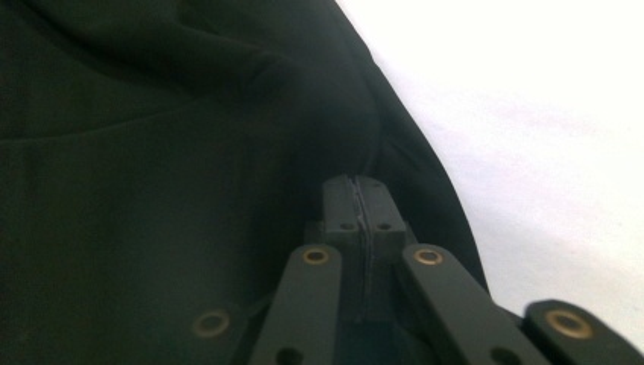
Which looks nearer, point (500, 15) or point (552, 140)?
point (552, 140)

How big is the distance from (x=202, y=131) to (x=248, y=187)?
3.8 centimetres

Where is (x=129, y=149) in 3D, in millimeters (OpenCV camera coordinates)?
(-84, -15, 144)

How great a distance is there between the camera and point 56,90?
0.163 metres

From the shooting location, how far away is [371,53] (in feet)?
0.482

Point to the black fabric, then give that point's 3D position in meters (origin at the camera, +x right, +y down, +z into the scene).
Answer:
(152, 152), at (-0.074, -0.013, 0.144)

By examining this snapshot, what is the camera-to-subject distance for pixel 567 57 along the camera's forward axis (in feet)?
0.471

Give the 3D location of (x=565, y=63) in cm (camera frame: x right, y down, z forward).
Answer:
(10.7, -5.2, 14.3)

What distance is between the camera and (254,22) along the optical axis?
0.161 meters

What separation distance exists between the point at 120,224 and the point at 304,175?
0.250 ft

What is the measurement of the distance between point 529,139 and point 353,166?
0.236 feet

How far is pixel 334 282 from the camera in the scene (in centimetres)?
6.3

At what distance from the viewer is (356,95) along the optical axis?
0.447ft

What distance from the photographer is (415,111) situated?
0.417 feet

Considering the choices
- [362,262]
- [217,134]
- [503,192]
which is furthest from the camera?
[217,134]

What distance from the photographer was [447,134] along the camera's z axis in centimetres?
12.8

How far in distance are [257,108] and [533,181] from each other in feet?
0.382

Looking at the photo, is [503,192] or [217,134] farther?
[217,134]
